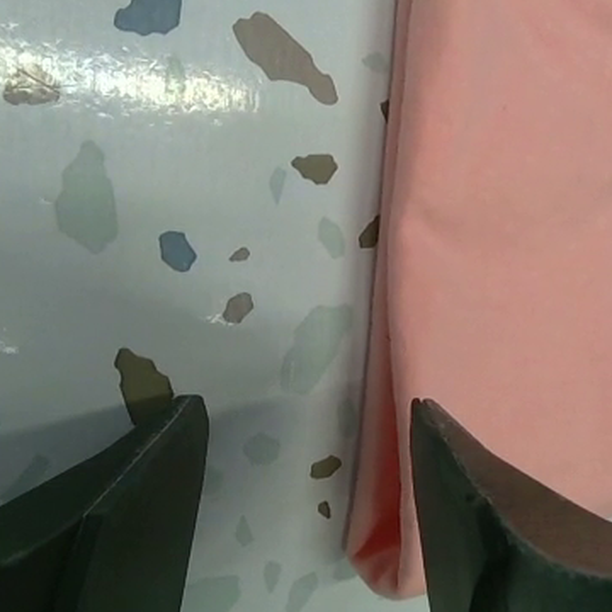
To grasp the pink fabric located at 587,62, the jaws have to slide right.
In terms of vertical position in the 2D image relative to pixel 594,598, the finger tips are further up.
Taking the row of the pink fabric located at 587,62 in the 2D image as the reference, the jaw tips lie below it.
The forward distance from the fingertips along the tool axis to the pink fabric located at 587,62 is 4.4 in.
